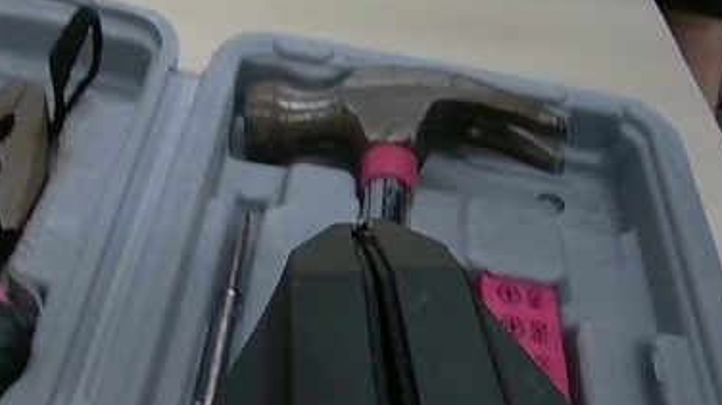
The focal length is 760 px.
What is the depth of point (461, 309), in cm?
7.2
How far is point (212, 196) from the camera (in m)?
0.168
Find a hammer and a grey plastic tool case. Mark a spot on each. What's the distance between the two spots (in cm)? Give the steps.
Hammer: pixel (377, 119), depth ~ 18.2 cm
Grey plastic tool case: pixel (121, 246), depth ~ 15.3 cm
Difference in the image plane ~ 6.1 cm
Depth difference = 18.2 - 15.3 = 2.9 cm
Total distance = sqrt(difference in the image plane**2 + depth difference**2) = sqrt(6.1**2 + 2.9**2) = 6.8 cm
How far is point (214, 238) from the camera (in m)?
0.159
